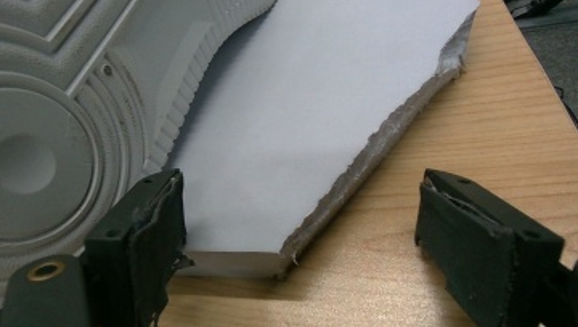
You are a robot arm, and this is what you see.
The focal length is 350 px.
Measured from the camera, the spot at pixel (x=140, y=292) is 0.07 metres away.
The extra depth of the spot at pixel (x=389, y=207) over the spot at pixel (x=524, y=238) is 0.06 metres.
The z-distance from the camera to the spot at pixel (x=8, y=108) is 0.07 metres.
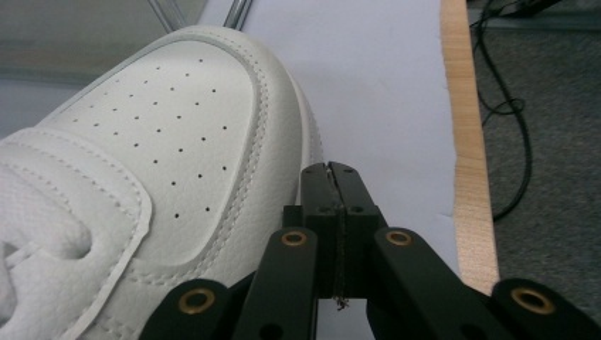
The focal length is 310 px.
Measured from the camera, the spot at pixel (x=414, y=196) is 0.13 metres away.
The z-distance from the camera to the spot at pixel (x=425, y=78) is 0.16 metres.
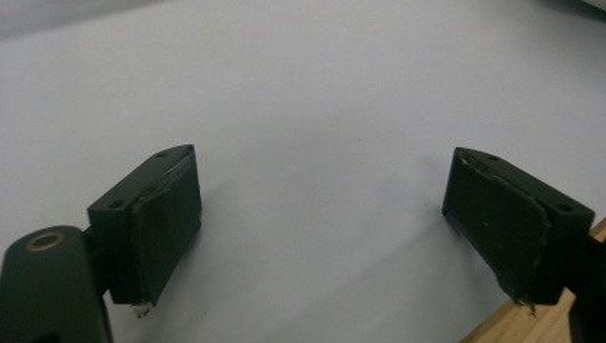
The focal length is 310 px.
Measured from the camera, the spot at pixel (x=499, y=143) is 0.12 metres away.
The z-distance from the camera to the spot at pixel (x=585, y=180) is 0.11 metres.
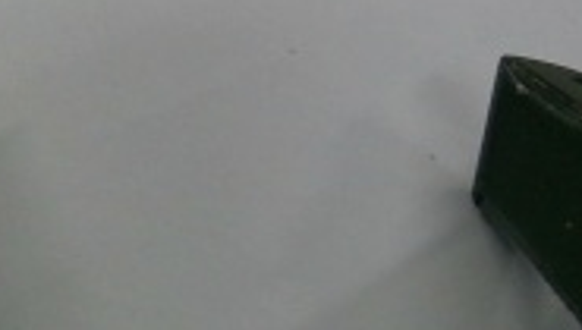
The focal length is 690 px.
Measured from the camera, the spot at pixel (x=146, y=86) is 0.11 metres away.
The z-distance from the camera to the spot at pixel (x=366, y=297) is 0.10 metres.
